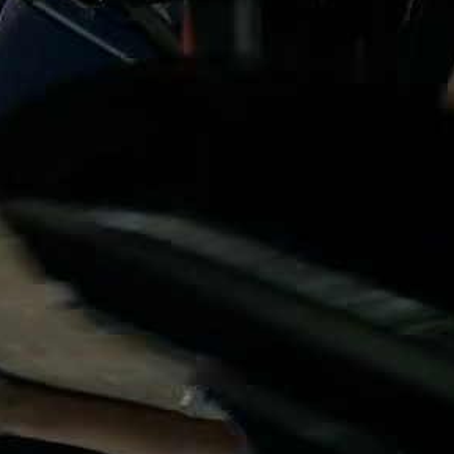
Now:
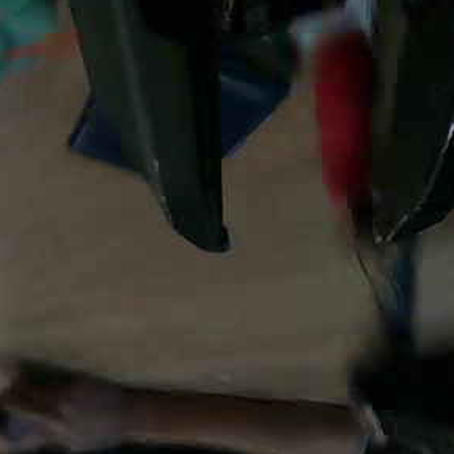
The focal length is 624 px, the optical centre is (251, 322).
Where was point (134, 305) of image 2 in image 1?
[21, 287]
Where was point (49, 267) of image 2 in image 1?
out of view
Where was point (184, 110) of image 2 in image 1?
on the gripper
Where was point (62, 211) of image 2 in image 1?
out of view
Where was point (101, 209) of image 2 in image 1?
out of view
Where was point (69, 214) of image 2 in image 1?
out of view
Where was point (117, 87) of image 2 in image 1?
on the gripper
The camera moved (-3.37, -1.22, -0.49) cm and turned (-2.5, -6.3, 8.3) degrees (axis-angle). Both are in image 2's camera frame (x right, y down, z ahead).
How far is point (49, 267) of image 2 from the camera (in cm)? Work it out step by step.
In image 1: out of view, so can't triangulate
Depth by eye: about 45.1 cm
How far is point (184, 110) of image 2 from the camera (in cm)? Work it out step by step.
In image 1: it moves with the camera, so can't triangulate
Depth by eye: about 7.1 cm
